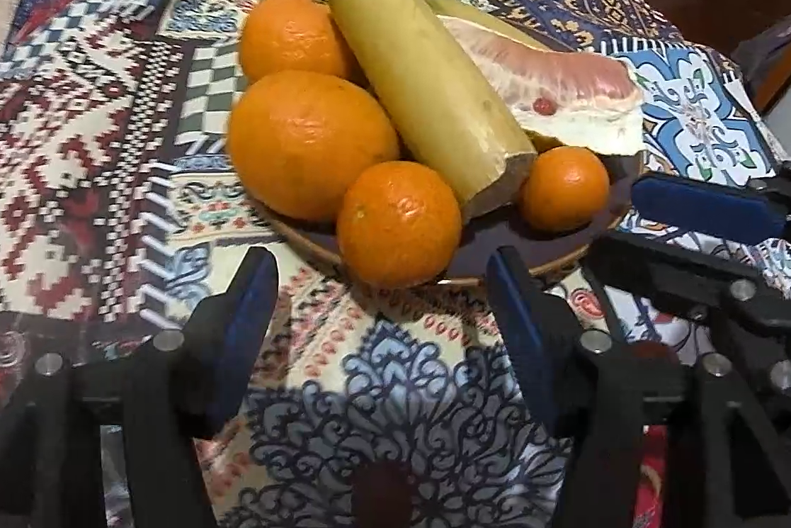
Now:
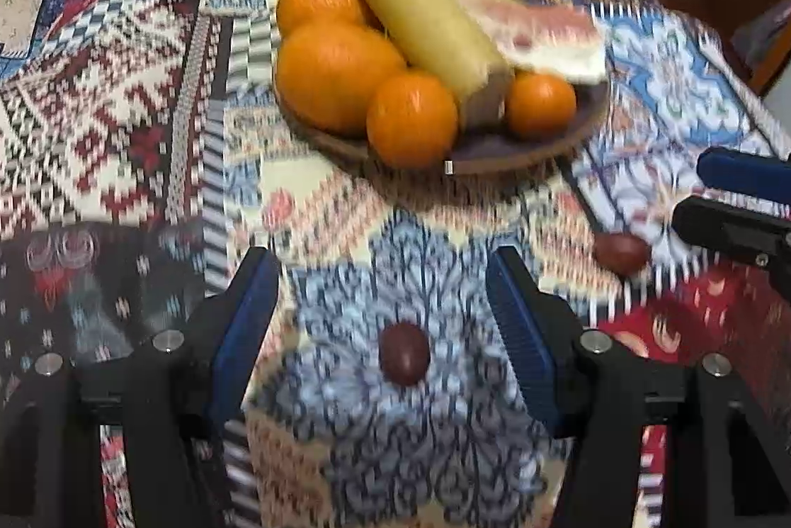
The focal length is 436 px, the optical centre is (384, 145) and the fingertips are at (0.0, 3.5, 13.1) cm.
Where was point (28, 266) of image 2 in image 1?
out of view
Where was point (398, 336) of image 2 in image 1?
[375, 480]
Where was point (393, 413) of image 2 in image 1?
out of view
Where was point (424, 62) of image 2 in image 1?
[419, 134]
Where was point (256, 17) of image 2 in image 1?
[223, 43]
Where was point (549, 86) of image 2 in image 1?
[579, 170]
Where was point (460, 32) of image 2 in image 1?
[466, 94]
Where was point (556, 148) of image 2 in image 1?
[579, 243]
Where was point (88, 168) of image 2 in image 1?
[17, 243]
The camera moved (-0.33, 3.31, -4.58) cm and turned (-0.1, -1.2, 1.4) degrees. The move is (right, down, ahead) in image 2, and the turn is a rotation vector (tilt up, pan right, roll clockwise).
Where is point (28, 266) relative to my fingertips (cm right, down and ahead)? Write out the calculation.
In image 1: out of view, so can't triangulate
Estimated depth ≈ 14.5 cm
Right of the camera ≈ -16.4 cm
Down from the camera ≈ 5.6 cm
From the fingertips = (right, down, depth) − fingertips = (-16.4, 5.6, 14.5) − (0.0, 3.5, 13.1) = (-16.4, 2.1, 1.4) cm
Between the fingers? no
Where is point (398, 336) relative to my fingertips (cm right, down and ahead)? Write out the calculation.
In image 1: (375, 480)
Lens distortion: too large to triangulate
Estimated depth ≈ 15.1 cm
Right of the camera ≈ 0.5 cm
Down from the camera ≈ 7.1 cm
From the fingertips = (right, down, depth) − fingertips = (0.5, 7.1, 15.1) − (0.0, 3.5, 13.1) = (0.5, 3.6, 2.0) cm
Between the fingers? no
